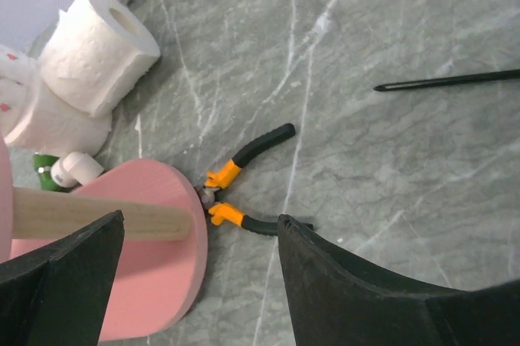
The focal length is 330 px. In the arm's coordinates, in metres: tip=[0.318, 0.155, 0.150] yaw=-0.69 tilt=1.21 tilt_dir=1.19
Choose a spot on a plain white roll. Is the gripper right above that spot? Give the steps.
Plain white roll: pixel (55, 131)
Spot straight below the gripper: (316, 235)
Offset right in the image ≈ -0.275 m
Offset up in the image ≈ 0.127 m
Image right, in the arm's axes = (cos(yaw), sin(yaw)) = (cos(-0.69), sin(-0.69)) = (0.771, -0.637)
Image up, in the arm's axes = (-sin(yaw), cos(yaw)) = (0.637, 0.771)
Move = offset right * image right + offset up * image up = -0.275 * (0.771, -0.637) + 0.127 * (0.637, 0.771) = (-0.131, 0.273) m
New position = tip + move = (0.318, 0.155) + (-0.131, 0.273) = (0.187, 0.428) m
Length of the move = sqrt((-0.131)^2 + 0.273^2) = 0.303 m
Lined up (within 0.02 m)? 0.303 >= 0.02, so no
